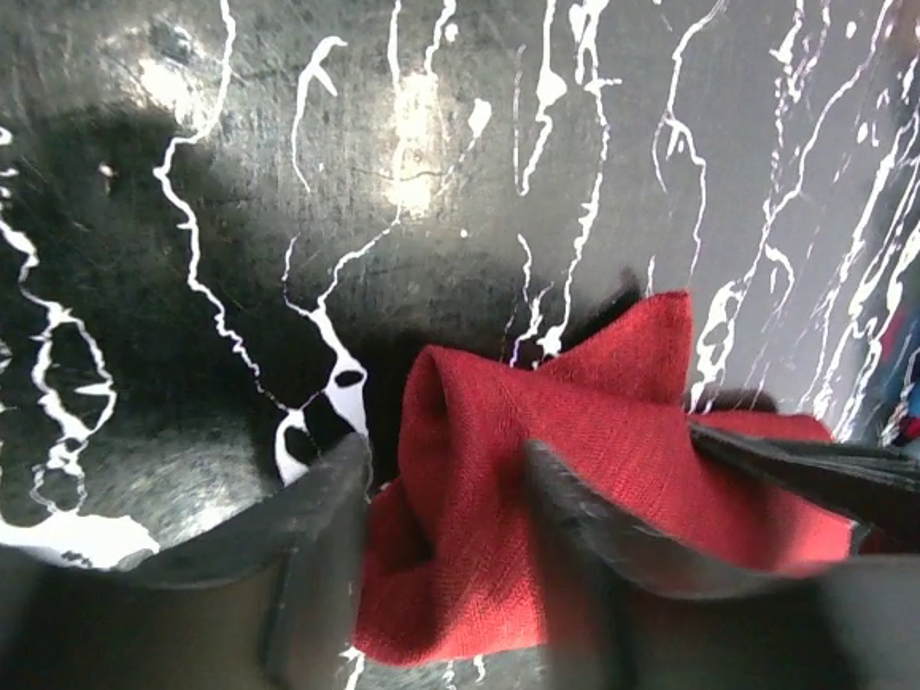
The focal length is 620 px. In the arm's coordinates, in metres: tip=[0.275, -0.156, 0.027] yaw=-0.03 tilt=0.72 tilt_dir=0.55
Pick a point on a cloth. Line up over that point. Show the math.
Cloth: at (448, 579)
Spot straight below the gripper: (445, 450)
Offset right in the picture ~ -0.015 m
Offset up in the picture ~ -0.015 m
Picture right, in the arm's axes = (cos(yaw), sin(yaw)) = (cos(-0.03), sin(-0.03)) = (1.000, -0.030)
Picture up, in the arm's axes = (-sin(yaw), cos(yaw)) = (0.030, 1.000)
Move = offset right * picture right + offset up * picture up = -0.015 * (1.000, -0.030) + (-0.015) * (0.030, 1.000) = (-0.015, -0.015) m
Goal = tip + move = (0.275, -0.156) + (-0.015, -0.015) = (0.260, -0.171) m
Distance to move = sqrt((-0.015)**2 + (-0.015)**2) = 0.021 m
Lined up already (within 0.02 m)? 0.021 >= 0.02, so no
